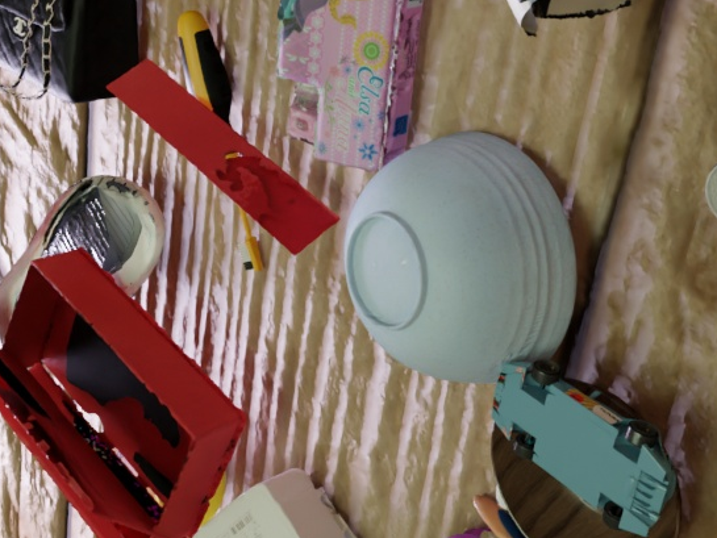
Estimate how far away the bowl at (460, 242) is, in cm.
69.2
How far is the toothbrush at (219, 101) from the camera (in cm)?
87.7
